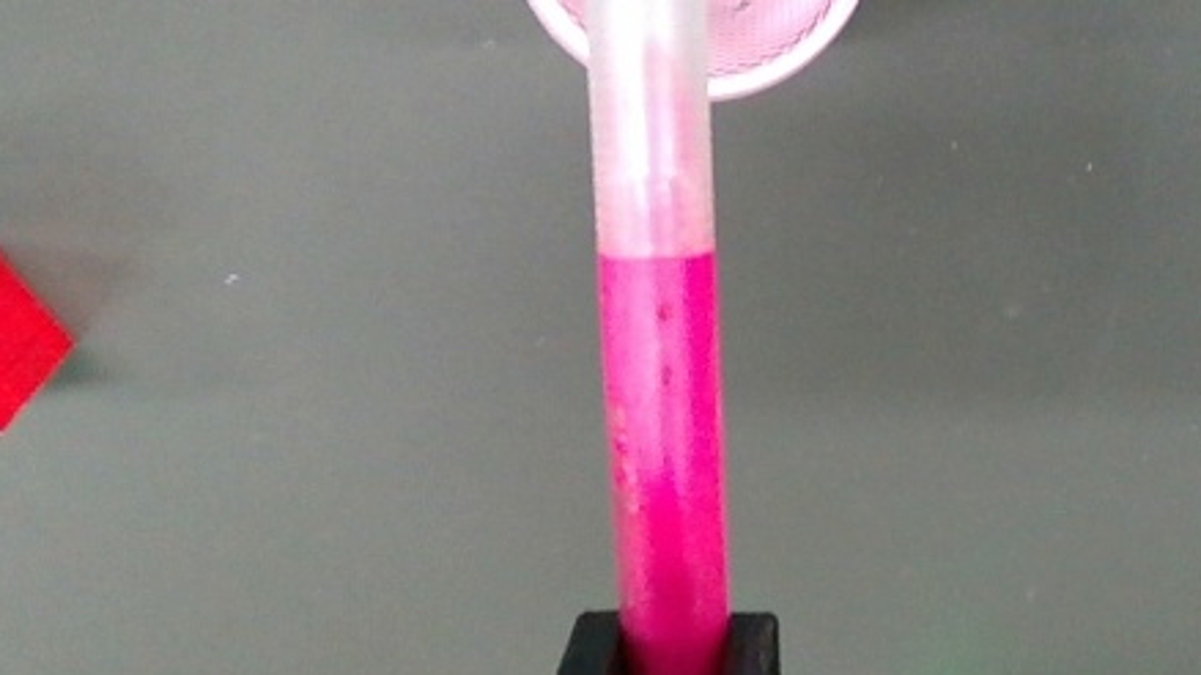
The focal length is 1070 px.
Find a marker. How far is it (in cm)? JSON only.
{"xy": [662, 445], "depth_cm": 14.1}
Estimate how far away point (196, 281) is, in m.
0.437
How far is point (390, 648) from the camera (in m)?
0.585
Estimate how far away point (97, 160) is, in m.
0.403
